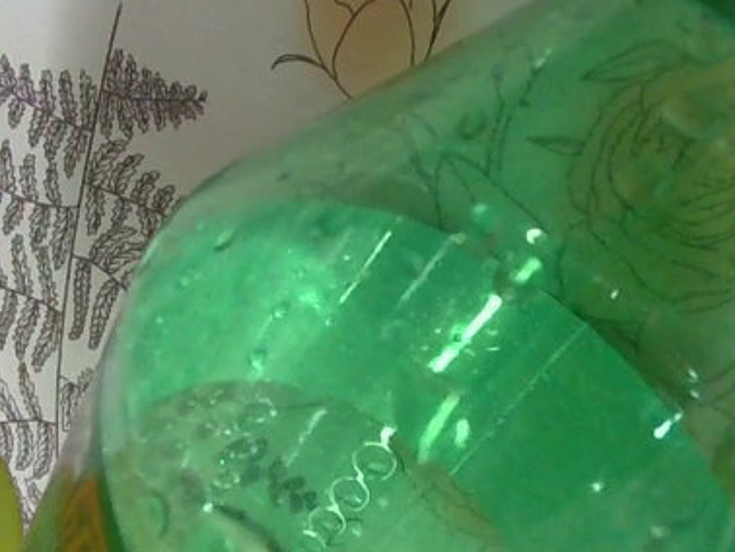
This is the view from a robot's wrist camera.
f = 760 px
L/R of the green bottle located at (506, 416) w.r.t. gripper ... right
